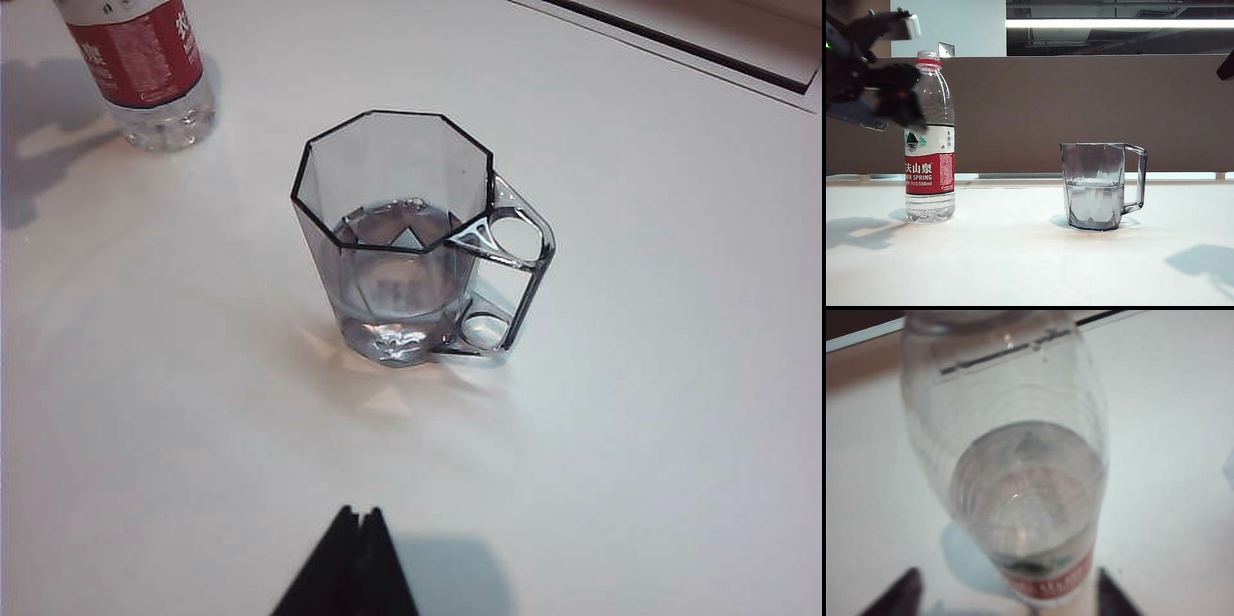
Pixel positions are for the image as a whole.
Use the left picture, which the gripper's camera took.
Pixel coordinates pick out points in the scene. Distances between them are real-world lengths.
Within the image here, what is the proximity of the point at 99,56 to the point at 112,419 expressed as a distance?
195 millimetres

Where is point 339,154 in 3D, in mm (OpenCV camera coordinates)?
(-33, -64, 245)

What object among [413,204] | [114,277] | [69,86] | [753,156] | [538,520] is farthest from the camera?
[69,86]

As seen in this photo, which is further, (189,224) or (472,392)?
(189,224)

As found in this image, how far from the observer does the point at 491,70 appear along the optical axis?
430 millimetres

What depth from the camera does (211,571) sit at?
0.789 feet

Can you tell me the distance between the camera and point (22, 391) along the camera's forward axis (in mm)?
285

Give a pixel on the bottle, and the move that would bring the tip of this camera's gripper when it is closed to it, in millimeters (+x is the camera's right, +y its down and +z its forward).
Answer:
(143, 65), offset (-144, -171, 231)

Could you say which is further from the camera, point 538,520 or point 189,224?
point 189,224

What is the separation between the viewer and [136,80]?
1.086ft

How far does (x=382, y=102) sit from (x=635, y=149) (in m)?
0.17

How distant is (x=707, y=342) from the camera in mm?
303

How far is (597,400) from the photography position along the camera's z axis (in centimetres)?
28.4

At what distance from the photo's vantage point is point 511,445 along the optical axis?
271 millimetres

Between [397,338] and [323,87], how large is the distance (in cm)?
23.3

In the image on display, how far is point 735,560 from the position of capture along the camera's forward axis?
24.3 cm

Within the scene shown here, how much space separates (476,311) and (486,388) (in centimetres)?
4.0

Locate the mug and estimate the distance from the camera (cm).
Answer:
[399, 232], 27.3 cm

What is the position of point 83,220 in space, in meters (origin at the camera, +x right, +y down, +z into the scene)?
(-0.197, -0.051, 0.345)
